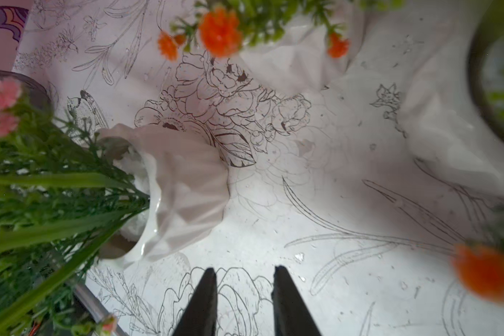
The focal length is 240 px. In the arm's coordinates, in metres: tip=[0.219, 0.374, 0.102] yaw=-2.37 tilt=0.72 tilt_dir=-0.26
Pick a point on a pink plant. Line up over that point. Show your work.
Pink plant: at (0, 95)
Where the gripper would land: (298, 234)
Gap right in the picture ≈ -0.060 m
Gap up in the picture ≈ 0.061 m
Picture right, in the arm's axes = (cos(yaw), sin(yaw)) = (cos(-2.37), sin(-2.37)) = (-0.717, -0.697)
Picture up, in the arm's axes = (-sin(yaw), cos(yaw)) = (0.697, -0.717)
Move = gap right × picture right + gap up × picture up = -0.060 × (-0.717, -0.697) + 0.061 × (0.697, -0.717) = (0.086, -0.002) m
New position = tip + move = (0.219, 0.374) + (0.086, -0.002) = (0.305, 0.372) m
Length of the move = √(0.086² + (-0.002)²) = 0.086 m
Already lined up (within 0.02 m)? 0.086 ≥ 0.02, so no
